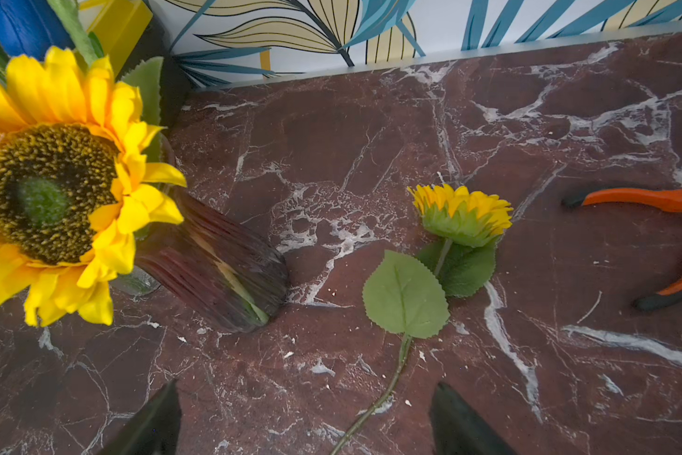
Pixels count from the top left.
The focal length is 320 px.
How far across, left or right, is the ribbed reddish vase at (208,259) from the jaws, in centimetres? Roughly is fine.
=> Left 8 centimetres.
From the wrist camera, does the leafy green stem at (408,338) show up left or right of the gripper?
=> Right.
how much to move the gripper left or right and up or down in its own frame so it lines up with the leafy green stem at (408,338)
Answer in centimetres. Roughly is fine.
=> Right 10 centimetres / down 14 centimetres.
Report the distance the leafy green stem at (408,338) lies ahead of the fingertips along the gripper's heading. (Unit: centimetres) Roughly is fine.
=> 16 centimetres.
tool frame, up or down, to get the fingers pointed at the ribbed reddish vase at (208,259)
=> Down.
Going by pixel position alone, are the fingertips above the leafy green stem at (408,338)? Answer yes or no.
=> No.
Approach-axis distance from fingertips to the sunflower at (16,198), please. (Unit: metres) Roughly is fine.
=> 0.05 metres.
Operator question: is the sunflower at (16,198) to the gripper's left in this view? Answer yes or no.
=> Yes.
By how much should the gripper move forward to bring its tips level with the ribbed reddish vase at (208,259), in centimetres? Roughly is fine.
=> 16 centimetres.
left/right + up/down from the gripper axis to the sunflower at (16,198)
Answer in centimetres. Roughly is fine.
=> Left 11 centimetres / up 4 centimetres.
